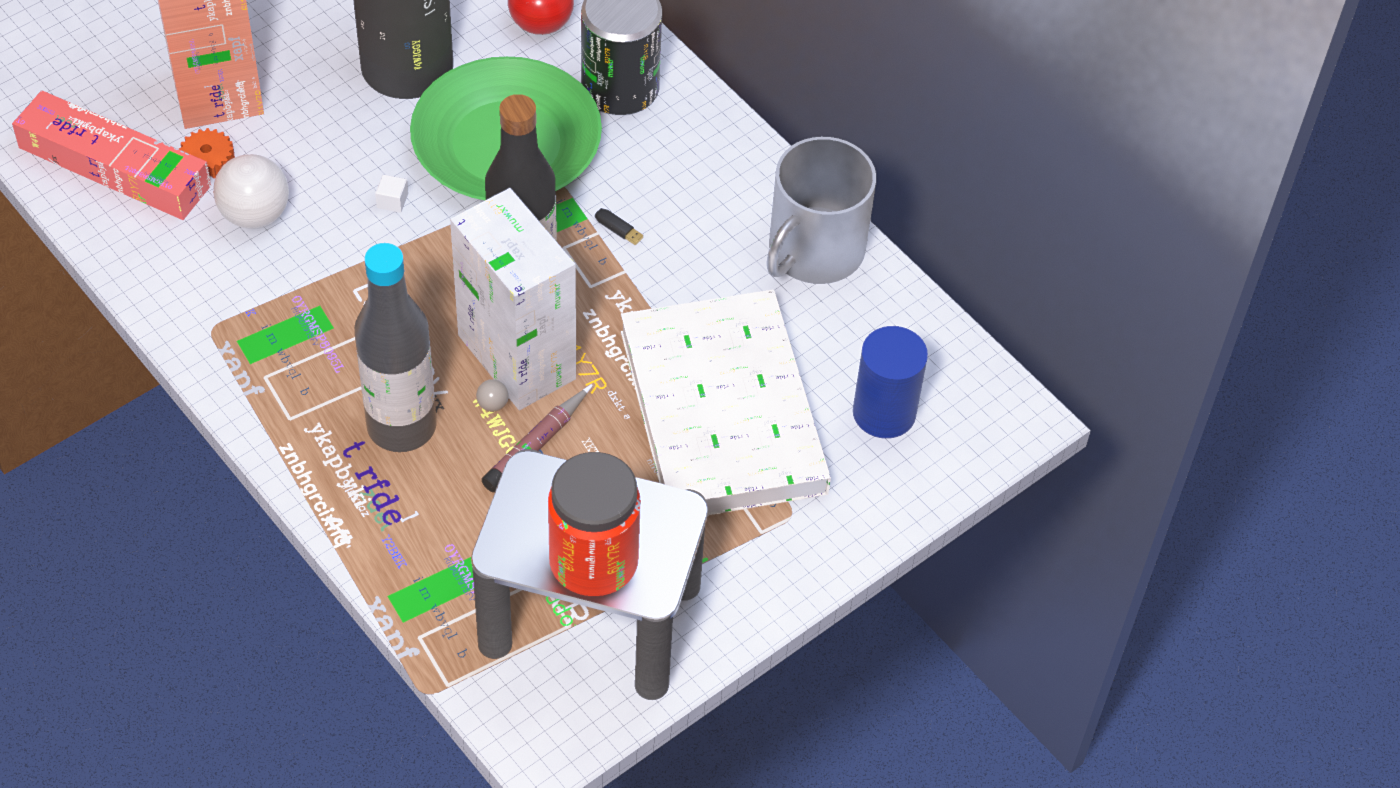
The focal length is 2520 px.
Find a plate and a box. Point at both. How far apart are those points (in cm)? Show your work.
Plate: at (472, 126), depth ≈ 234.6 cm
Box: at (112, 154), depth ≈ 227.0 cm
Offset in the image plane ≈ 31.9 cm
Depth offset = 234.6 - 227.0 = 7.6 cm
Total distance = √(offset in the image plane² + depth offset²) = √(31.9² + 7.6²) = 32.8 cm
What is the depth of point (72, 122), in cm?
229.0
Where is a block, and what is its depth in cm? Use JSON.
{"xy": [391, 193], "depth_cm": 227.3}
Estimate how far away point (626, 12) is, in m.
2.29
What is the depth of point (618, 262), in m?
2.27
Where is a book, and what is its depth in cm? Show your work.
Pixel: (725, 402)
Opposite edges: (644, 424), (801, 384)
Apparent size = √((801 - 644)² + (424 - 384)²) = 162 px
Actual size ≈ 14.1 cm
Distance from the camera = focal length · actual size / apparent size = 2520 · 14.1 / 162 = 219.3 cm
